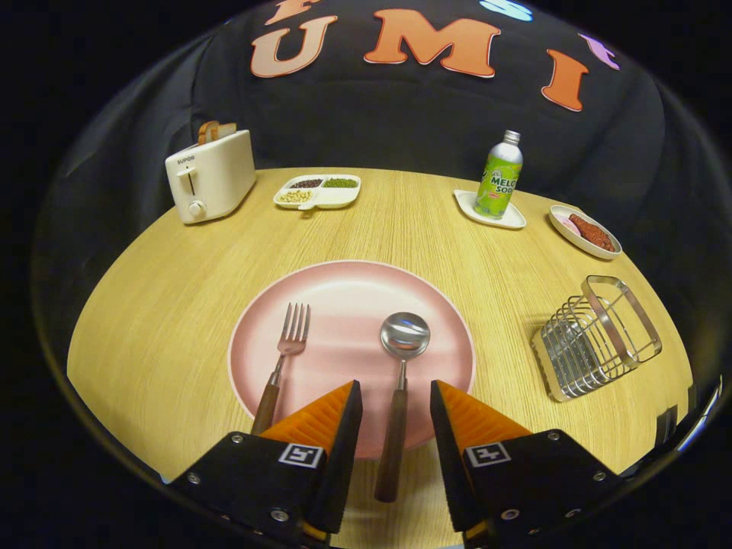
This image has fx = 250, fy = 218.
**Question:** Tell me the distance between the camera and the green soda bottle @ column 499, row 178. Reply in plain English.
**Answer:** The range from the camera to the green soda bottle @ column 499, row 178 is 13.4in.

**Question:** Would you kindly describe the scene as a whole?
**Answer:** A light wooden table is set with a large pink plate, with a fork and a spoon lying on it. Around it are a cream toaster, a divided dish of small foods, a green drink bottle on a white dish, a plate of food and a metal wire rack. Behind the table is a dark cloth with colourful letters, and two black and orange gripper fingers reach in from the bottom.

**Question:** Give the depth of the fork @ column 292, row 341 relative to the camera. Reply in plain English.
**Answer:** Along the camera's viewing axis, the fork @ column 292, row 341 is 8.0in out.

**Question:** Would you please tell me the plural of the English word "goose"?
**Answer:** Geese

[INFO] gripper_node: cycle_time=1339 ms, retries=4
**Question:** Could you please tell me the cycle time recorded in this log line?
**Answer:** The recorded cycle time is 1339 ms.

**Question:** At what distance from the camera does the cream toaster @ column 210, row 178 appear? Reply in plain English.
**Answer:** From the viewpoint of this photo, the cream toaster @ column 210, row 178 is 12.7in away.

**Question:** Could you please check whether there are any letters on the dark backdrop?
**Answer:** Yes, there are.

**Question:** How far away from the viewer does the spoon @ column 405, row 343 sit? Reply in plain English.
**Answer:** The spoon @ column 405, row 343 appears at a camera distance of 7.7in.

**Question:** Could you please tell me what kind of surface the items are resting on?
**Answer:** A light wood-grain tabletop

